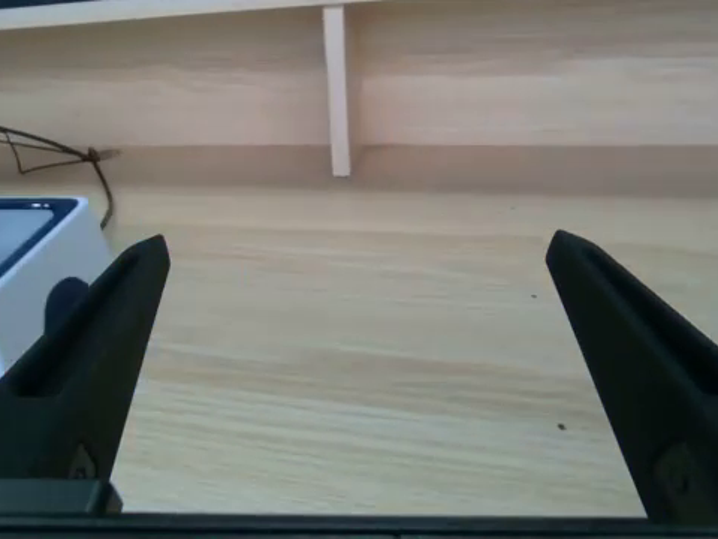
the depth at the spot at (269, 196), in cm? Around 46.1 centimeters.
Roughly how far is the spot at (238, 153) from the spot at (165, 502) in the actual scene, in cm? Around 44.0 centimeters.
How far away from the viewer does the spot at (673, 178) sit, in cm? Around 43.4 centimeters.
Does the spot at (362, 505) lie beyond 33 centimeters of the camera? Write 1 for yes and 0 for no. 0
